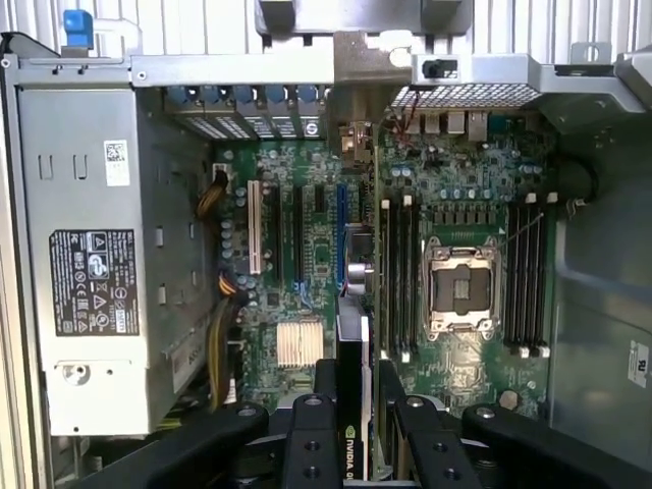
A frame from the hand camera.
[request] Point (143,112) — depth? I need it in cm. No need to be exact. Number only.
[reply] 24
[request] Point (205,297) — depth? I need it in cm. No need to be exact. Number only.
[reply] 36
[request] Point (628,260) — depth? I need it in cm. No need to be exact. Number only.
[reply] 29
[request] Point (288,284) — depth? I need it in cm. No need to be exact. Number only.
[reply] 39
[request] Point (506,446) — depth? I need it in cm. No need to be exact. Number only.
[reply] 10
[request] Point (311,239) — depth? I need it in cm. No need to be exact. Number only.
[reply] 38
